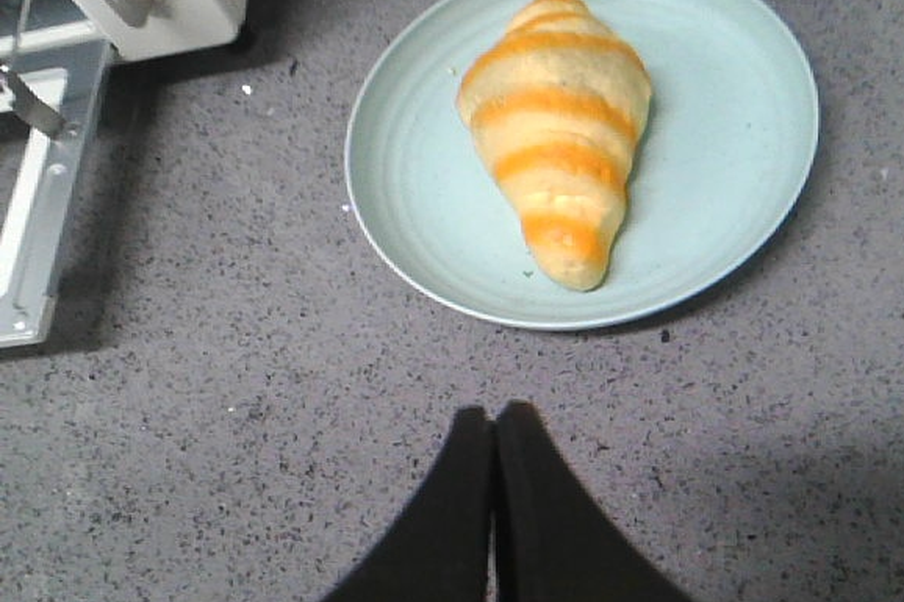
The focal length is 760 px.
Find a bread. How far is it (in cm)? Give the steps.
Location: (557, 127)
Endpoints: (493, 181), (653, 95)
Span in the image = sqrt((653 - 493)^2 + (181 - 95)^2) = 182 px
Physical span: about 7.9 cm
Depth = focal length * physical span / span in the image = 760 * 7.9 / 182 = 33.0 cm
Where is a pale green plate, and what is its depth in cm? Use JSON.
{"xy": [735, 99], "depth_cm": 34.2}
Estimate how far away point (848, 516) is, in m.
0.255
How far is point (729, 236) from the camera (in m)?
0.307
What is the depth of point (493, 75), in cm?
32.2
